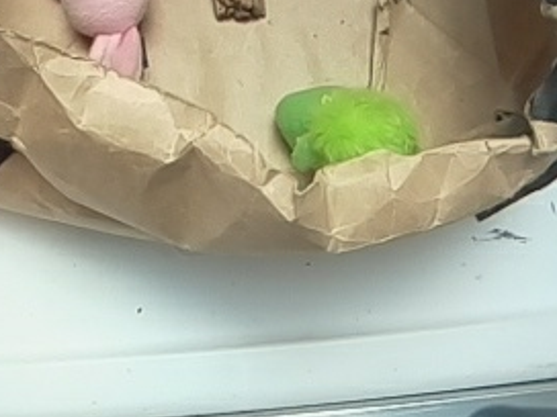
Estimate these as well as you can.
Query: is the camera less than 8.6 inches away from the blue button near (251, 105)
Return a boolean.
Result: Not in the image
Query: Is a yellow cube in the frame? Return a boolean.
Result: False
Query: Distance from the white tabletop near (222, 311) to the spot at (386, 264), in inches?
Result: 2.9
